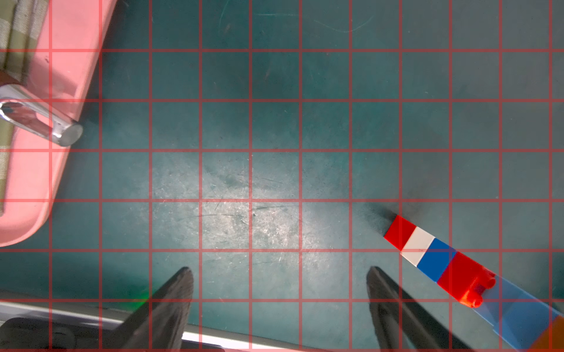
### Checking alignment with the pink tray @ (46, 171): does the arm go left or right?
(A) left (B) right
(A) left

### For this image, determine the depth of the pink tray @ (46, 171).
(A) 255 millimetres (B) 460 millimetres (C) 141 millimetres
(C) 141 millimetres

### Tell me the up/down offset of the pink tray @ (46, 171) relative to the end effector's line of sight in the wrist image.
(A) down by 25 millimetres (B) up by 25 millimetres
(B) up by 25 millimetres

